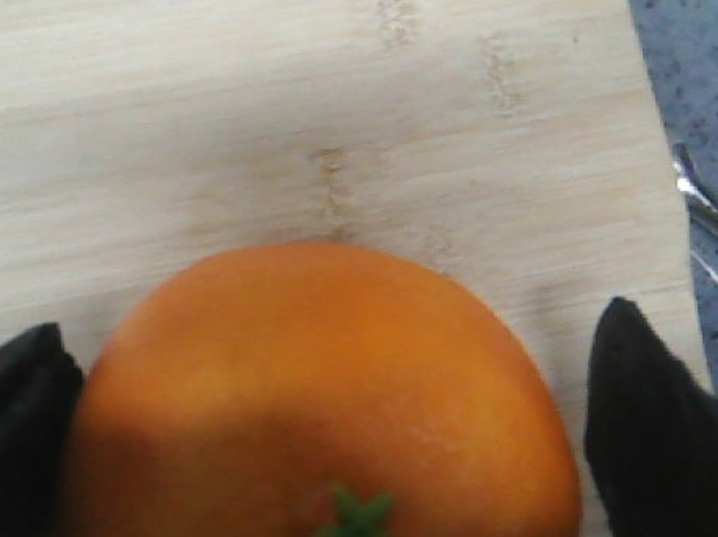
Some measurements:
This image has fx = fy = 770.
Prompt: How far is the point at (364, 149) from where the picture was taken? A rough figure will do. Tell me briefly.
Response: In this image, the depth of the point at (364, 149) is roughly 15 cm.

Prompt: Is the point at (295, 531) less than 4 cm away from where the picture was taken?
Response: no

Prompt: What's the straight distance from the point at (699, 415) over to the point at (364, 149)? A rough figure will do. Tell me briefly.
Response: Measured in 3D, the distance from the point at (699, 415) to the point at (364, 149) is 9 cm.

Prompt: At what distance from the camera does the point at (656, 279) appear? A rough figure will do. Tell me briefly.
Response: From the lens, the point at (656, 279) is about 16 cm away.

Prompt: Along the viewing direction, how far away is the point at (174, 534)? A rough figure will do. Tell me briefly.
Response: The depth of the point at (174, 534) is 9 cm.

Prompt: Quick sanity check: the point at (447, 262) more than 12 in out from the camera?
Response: no

